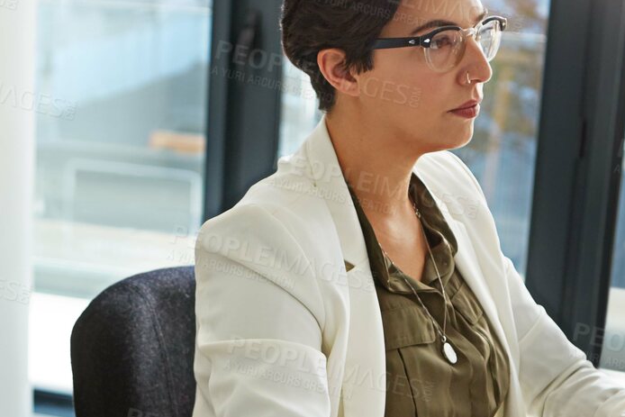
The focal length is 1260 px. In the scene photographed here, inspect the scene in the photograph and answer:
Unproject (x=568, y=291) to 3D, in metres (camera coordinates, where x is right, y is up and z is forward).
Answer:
(0.65, -0.21, 3.21)

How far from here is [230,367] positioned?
139cm

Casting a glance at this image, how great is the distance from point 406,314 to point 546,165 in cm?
159

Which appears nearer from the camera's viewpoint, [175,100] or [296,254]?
[296,254]

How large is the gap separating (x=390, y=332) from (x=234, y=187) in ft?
6.25

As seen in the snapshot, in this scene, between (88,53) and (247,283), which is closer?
(247,283)

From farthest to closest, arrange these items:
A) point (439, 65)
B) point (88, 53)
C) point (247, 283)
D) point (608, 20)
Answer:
1. point (88, 53)
2. point (608, 20)
3. point (439, 65)
4. point (247, 283)

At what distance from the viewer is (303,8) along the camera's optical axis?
1786mm

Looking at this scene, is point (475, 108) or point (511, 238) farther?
point (511, 238)

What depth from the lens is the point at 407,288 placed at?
171 cm

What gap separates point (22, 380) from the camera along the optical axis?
343cm

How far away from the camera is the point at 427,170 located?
199 centimetres

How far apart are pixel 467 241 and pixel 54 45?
6.76 ft

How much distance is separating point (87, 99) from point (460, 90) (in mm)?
2124

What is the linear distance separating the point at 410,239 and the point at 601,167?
4.76 ft

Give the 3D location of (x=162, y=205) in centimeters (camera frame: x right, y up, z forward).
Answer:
(-44, 1, 368)

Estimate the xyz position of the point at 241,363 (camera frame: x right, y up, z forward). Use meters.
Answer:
(-0.08, -0.17, 1.39)

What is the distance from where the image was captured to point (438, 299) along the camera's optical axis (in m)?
1.76

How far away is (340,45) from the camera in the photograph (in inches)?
69.0

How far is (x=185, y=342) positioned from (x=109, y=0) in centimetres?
206

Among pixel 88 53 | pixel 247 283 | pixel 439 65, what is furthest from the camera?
pixel 88 53

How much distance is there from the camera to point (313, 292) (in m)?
1.51

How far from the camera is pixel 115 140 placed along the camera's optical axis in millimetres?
3678
